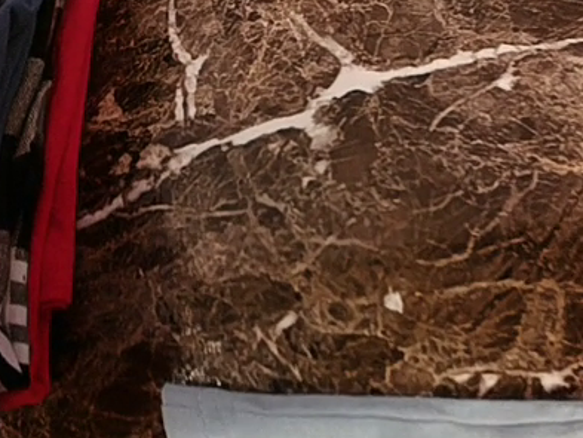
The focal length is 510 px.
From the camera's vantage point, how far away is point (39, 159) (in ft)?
0.556

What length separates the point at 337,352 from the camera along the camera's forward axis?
0.164m

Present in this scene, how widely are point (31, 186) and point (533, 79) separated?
0.191 metres

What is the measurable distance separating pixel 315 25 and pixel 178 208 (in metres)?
0.092

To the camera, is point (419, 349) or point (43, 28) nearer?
point (419, 349)

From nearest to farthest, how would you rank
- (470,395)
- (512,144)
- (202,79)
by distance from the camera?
(470,395), (512,144), (202,79)

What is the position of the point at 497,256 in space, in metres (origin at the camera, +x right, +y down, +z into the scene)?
(0.070, 0.012, 0.162)

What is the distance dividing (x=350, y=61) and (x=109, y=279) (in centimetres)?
12.5

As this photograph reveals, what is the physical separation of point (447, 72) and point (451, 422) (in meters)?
0.127

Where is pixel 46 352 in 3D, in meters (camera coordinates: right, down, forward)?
(-0.095, 0.049, 0.175)

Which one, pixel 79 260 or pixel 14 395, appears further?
pixel 79 260

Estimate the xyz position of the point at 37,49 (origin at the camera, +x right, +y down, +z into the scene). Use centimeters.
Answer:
(-10.1, -6.7, 17.9)

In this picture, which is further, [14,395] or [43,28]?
[43,28]

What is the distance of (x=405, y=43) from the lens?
0.191 m

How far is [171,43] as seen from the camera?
212 millimetres

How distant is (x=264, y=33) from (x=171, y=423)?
6.09 inches

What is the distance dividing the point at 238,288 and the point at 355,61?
0.097 meters

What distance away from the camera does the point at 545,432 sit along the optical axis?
13.9 centimetres

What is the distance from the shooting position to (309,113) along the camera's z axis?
18.9 centimetres

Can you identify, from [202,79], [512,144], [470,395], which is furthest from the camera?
[202,79]

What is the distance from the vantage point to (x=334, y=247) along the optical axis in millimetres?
173

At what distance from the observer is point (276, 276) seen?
174 millimetres

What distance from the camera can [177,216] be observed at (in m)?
0.188
